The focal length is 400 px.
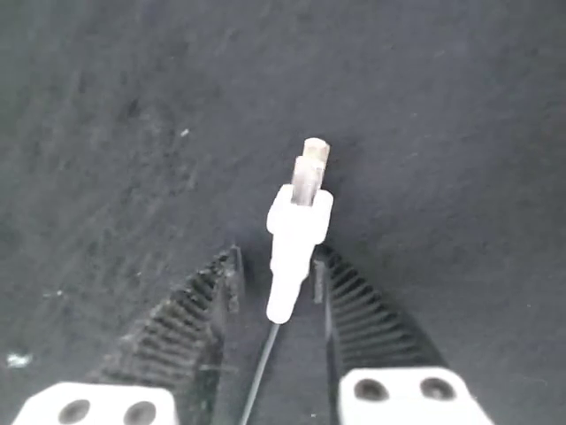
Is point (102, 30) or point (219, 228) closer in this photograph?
point (102, 30)

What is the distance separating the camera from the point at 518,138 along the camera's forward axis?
11.1cm

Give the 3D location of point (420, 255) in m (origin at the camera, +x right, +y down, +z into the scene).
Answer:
(0.044, 0.015, 0.123)

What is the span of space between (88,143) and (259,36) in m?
0.053

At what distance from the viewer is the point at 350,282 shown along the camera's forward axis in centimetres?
10.4

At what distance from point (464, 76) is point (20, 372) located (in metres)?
0.164

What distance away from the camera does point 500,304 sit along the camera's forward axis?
0.429 feet

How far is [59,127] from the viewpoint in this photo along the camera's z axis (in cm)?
10.5

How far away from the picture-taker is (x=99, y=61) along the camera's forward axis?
3.91 inches

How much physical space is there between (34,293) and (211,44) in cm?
9.2

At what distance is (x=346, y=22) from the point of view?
0.098 meters

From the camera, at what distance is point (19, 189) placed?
4.37 inches

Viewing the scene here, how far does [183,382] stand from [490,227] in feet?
0.315

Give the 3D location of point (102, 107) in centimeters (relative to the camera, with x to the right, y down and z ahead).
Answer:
(-4.5, -2.5, 10.3)

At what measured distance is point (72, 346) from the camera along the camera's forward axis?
131 mm

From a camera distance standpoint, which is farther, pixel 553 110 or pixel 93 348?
pixel 93 348

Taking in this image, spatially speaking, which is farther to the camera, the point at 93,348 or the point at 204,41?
the point at 93,348
